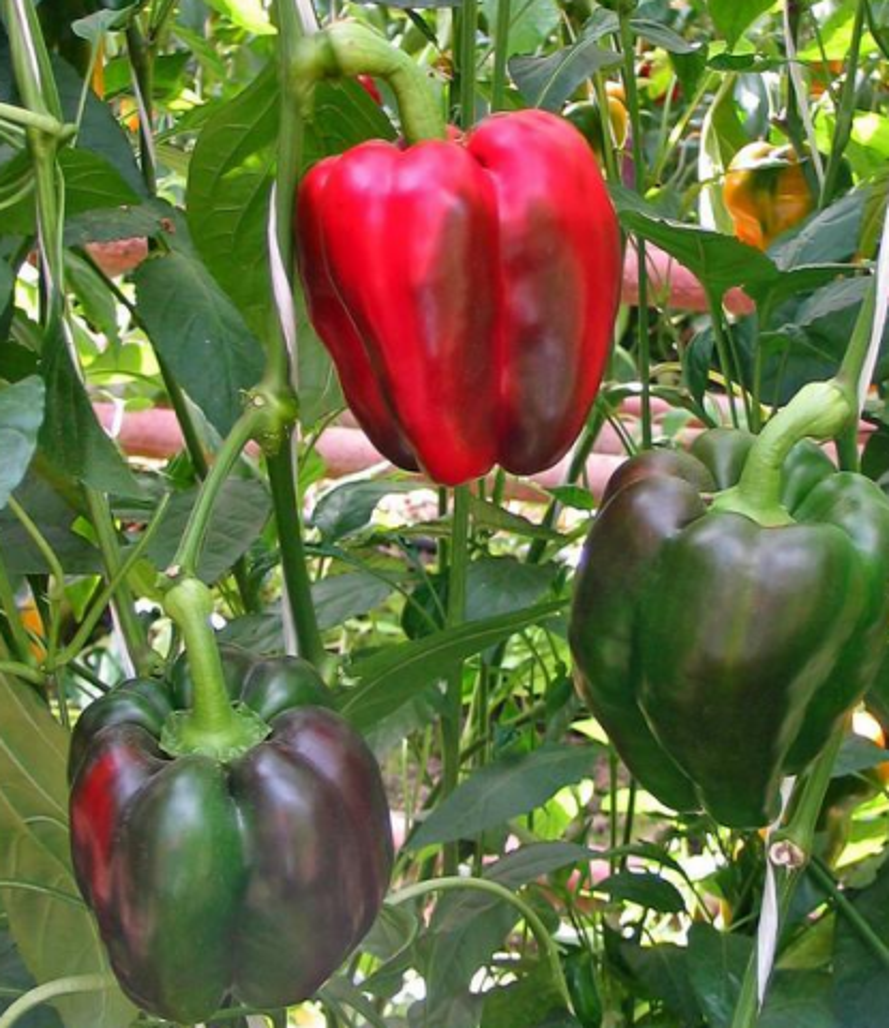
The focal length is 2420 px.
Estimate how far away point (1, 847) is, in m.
0.745
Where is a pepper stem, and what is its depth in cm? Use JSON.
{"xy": [208, 684], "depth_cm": 62.5}
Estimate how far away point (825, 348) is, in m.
0.802
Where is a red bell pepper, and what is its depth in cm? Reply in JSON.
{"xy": [463, 292], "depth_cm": 64.5}
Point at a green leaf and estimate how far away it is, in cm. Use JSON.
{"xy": [251, 178], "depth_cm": 75.5}
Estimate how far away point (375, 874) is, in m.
0.642
